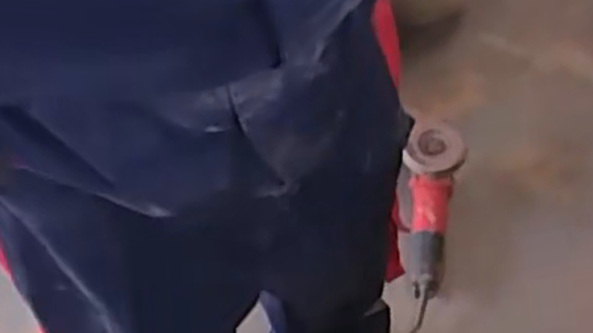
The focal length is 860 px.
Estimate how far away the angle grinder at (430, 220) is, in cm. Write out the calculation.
Edges: (447, 124), (414, 296)
True size ≈ 28.8 cm
Size in the image = √((447 - 414)² + (296 - 124)²) = 175 px
Depth = focal length · true size / size in the image = 860 · 28.8 / 175 = 141.5 cm
